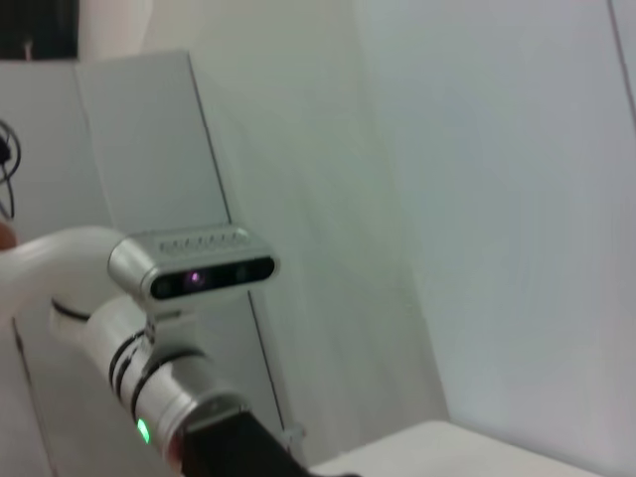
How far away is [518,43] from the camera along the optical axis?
0.563 m

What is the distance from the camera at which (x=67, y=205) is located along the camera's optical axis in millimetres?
1562

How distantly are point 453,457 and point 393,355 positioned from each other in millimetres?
349

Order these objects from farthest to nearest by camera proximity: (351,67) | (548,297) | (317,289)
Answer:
1. (317,289)
2. (351,67)
3. (548,297)

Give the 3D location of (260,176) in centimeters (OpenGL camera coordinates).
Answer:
(-15.0, 14.9, -140.9)

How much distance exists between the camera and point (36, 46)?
116.35 inches

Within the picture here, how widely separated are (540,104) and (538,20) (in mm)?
73

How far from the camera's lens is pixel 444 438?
0.783 m

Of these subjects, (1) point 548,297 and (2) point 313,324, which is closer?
(1) point 548,297

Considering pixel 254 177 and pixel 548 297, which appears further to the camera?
pixel 254 177

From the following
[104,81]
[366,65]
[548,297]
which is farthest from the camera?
[104,81]

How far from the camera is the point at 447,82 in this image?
0.664m

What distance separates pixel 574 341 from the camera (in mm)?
590

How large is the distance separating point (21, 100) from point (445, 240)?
4.083 feet

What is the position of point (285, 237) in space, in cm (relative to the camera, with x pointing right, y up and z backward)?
(-8.9, 0.7, -137.8)

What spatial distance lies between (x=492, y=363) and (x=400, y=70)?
36.9 centimetres

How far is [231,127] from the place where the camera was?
1.494 meters

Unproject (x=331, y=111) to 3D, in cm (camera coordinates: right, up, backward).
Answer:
(1.2, 22.6, -105.8)

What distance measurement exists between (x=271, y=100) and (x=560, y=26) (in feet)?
2.667

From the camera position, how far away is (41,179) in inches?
60.56

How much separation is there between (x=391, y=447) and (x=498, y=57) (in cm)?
50.3

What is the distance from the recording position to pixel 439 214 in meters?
0.737
